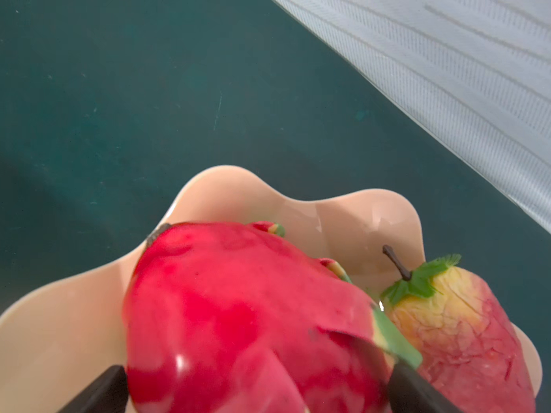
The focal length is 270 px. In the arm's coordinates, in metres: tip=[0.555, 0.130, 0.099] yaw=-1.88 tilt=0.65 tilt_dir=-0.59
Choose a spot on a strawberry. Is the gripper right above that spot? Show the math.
Strawberry: pixel (460, 340)
Spot straight below the gripper: (224, 332)
Error right in the picture ≈ 0.091 m
Error up in the picture ≈ 0.009 m (as if seen from straight overhead; perspective puts the point's pixel below the landing spot)
Picture right, in the arm's axes = (cos(yaw), sin(yaw)) = (cos(-1.88), sin(-1.88)) = (-0.304, -0.953)
Picture up, in the arm's axes = (-sin(yaw), cos(yaw)) = (0.953, -0.304)
Move = error right · picture right + error up · picture up = 0.091 · (-0.304, -0.953) + 0.009 · (0.953, -0.304) = (-0.019, -0.089) m
New position = tip + move = (0.555, 0.130) + (-0.019, -0.089) = (0.536, 0.041) m
Length of the move = √((-0.019)² + (-0.089)²) = 0.091 m
Lined up (within 0.02 m)? 0.091 ≥ 0.02, so no
